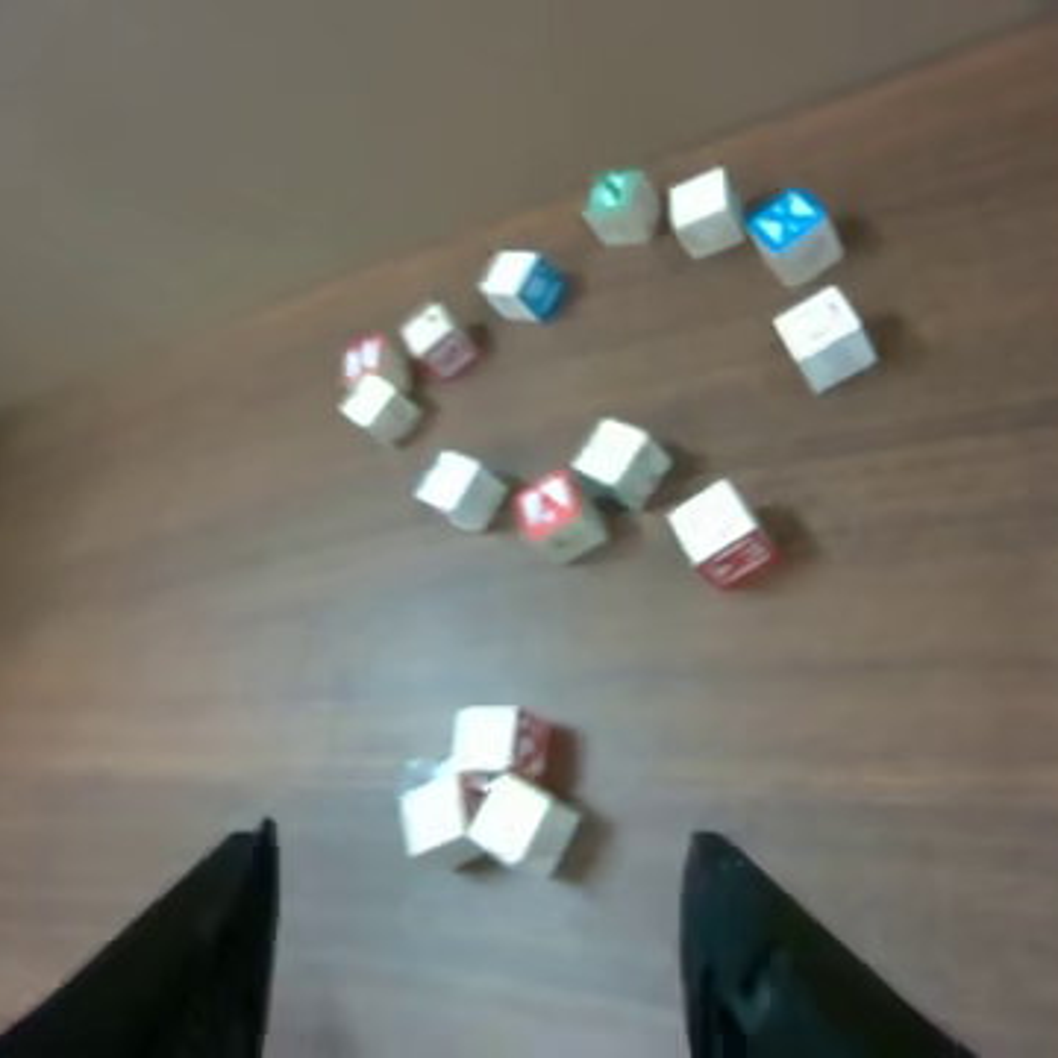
- If a printer prints this photo starting from its top edge, which of the red-lettered cube near (x=718, y=533) or the pale cube near (x=824, y=336) gets printed first?
- The pale cube.
- In pixel coordinates where y counts downward from the top row, which of the pale cube near (x=824, y=336) or the red-lettered cube near (x=718, y=533) has the smaller y value?
- The pale cube.
